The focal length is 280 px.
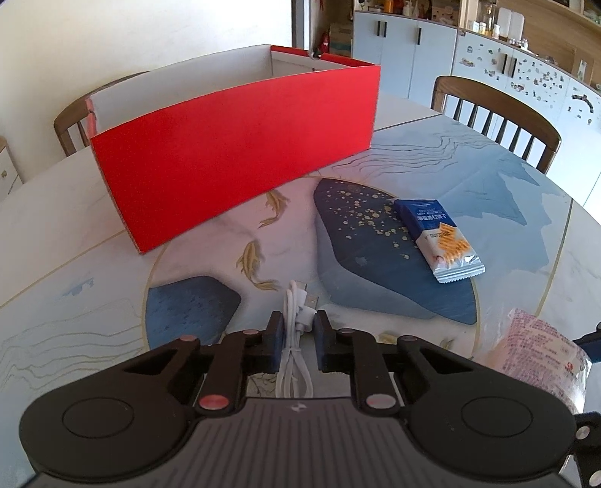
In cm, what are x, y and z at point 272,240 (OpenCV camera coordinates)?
(-2.1, -0.3, 22.0)

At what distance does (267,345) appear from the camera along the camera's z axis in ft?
0.34

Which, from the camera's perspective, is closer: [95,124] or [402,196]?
[95,124]

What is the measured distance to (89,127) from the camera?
0.15 m

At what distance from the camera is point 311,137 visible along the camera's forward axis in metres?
0.26

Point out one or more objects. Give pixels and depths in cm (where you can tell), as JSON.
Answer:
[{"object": "coiled white USB cable", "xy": [295, 320]}, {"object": "round table", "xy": [510, 210], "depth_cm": 25.6}, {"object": "red open box", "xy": [232, 165], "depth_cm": 21.7}]

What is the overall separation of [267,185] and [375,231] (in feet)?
0.35

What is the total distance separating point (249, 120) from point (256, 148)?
2.7 cm

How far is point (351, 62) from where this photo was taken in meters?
0.27

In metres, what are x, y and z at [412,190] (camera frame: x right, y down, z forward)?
(0.113, -0.055, 0.270)

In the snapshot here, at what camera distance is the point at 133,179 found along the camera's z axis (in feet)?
0.55

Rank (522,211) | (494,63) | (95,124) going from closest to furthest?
(95,124) → (522,211) → (494,63)

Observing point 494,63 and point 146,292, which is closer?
point 146,292

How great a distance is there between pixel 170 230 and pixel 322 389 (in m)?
0.17

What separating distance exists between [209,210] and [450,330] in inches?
8.14

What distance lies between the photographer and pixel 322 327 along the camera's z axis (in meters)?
0.12

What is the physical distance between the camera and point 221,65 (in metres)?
0.33

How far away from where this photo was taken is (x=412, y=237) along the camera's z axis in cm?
22.3
